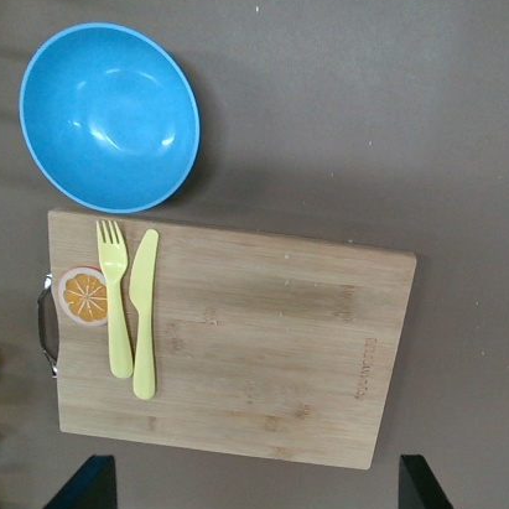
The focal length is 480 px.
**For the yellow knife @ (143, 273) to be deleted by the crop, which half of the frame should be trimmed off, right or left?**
left

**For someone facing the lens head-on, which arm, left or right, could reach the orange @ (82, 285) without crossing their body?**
right

